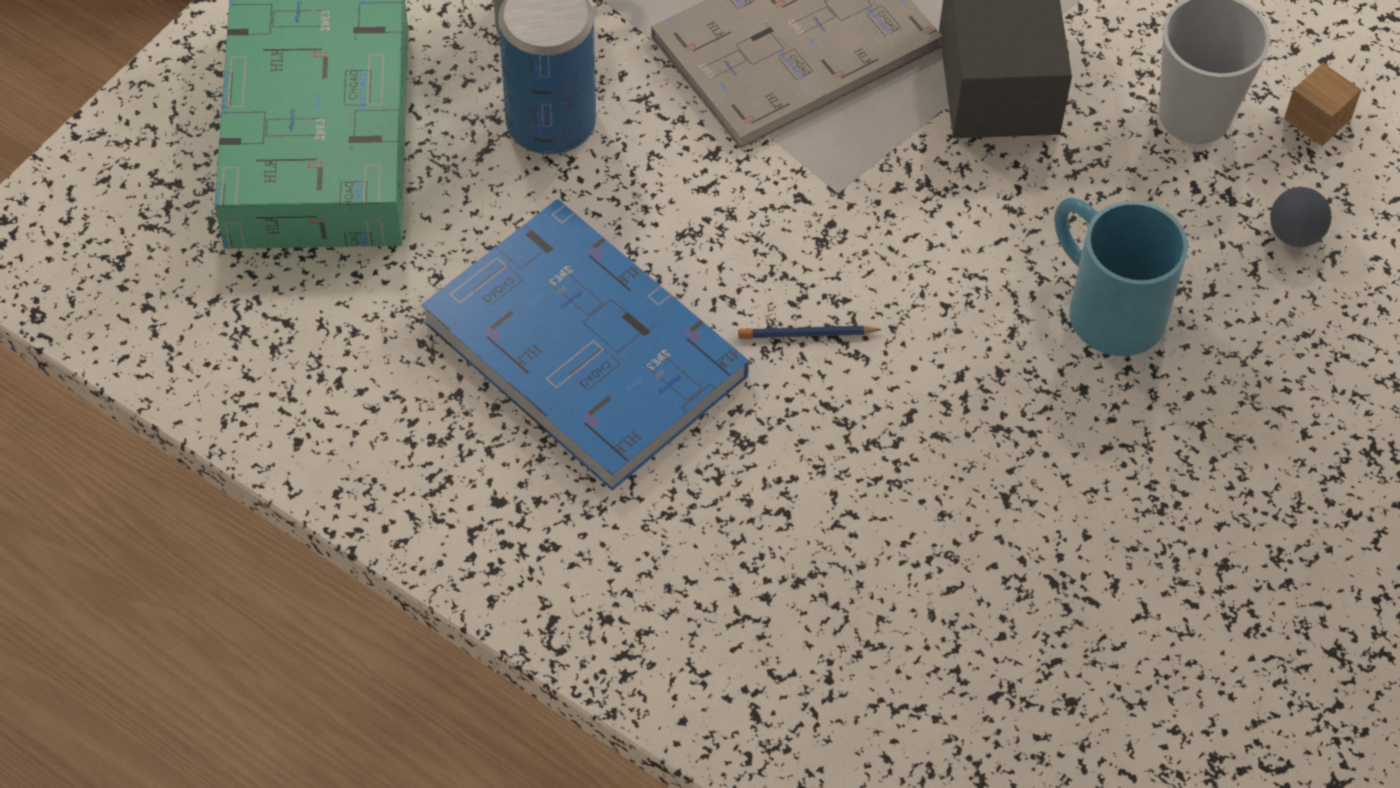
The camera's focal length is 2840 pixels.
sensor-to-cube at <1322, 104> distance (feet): 7
